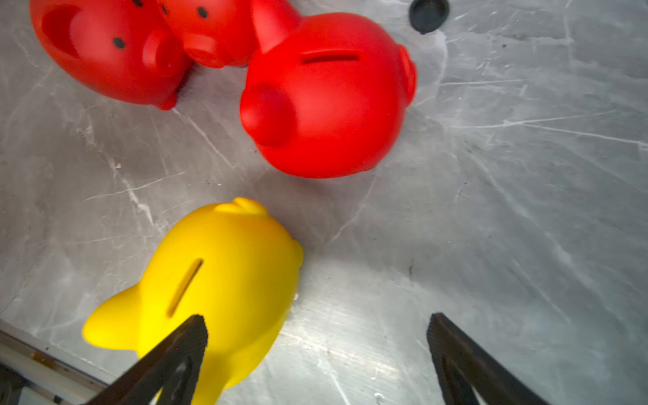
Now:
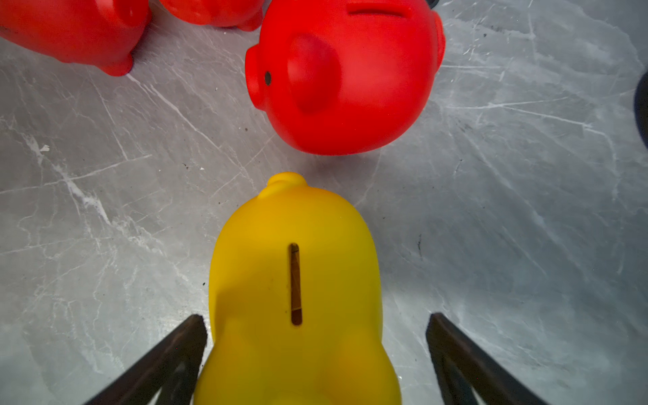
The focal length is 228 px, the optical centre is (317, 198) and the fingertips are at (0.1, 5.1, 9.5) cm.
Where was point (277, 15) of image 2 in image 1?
[253, 66]
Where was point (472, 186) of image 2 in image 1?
[476, 213]
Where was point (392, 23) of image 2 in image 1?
[343, 67]
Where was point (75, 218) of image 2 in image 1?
[132, 219]
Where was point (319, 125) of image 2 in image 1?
[289, 156]
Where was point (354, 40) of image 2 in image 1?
[305, 86]
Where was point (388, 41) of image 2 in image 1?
[341, 83]
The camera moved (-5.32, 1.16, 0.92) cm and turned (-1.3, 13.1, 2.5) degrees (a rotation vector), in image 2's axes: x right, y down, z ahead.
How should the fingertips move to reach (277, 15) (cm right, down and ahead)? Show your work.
In image 1: (253, 66)
Lens distortion: small
Without the rotation = (253, 66) rotated by (1.3, -13.1, -2.5) degrees = (183, 49)
Parallax in x = 183 − 277 = -94 px
Pixels from centre = 183 − 317 = -134 px
Depth = (focal length × move right − pixels from centre × move ahead) / parallax = (228 × (-5.32) − (-134) × 0.92) / (-94) = (-1212.96 − (-123.28)) / (-94) = -1089.68 / (-94) = 11.6 cm
Right of the camera ≈ -2.0 cm
Down from the camera ≈ -8.7 cm
Offset = (right, down, depth) − fingertips = (-2.0, -8.7, 11.6) − (0.1, 5.1, 9.5) = (-2.1, -13.8, 2.1) cm
Between the fingers? no
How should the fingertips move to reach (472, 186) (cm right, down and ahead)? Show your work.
In image 1: (476, 213)
Lens distortion: small
Without the rotation = (476, 213) rotated by (1.3, -13.1, -2.5) degrees = (408, 201)
Parallax in x = 408 − 472 = -64 px
Pixels from centre = 408 − 317 = 91 px
Depth = (focal length × move right − pixels from centre × move ahead) / parallax = (228 × (-5.32) − 91 × 0.92) / (-64) = (-1212.96 − 83.72) / (-64) = -1296.68 / (-64) = 20.3 cm
Right of the camera ≈ 13.9 cm
Down from the camera ≈ -0.9 cm
Offset = (right, down, depth) − fingertips = (13.9, -0.9, 20.3) − (0.1, 5.1, 9.5) = (13.8, -6.0, 10.8) cm
Between the fingers? no
